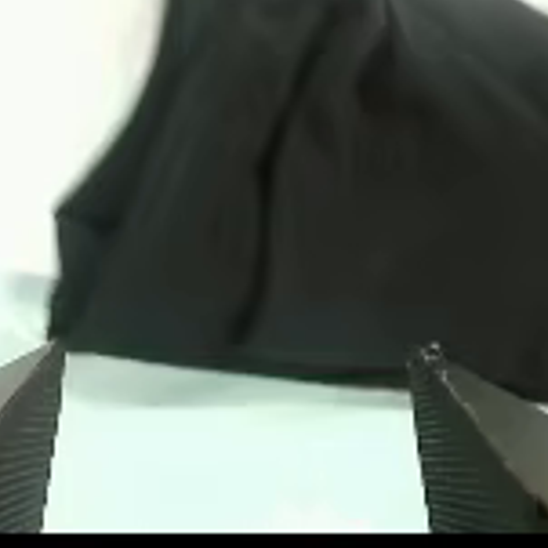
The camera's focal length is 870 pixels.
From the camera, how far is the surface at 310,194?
0.341m
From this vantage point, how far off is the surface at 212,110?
0.315m
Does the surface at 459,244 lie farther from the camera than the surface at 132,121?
yes
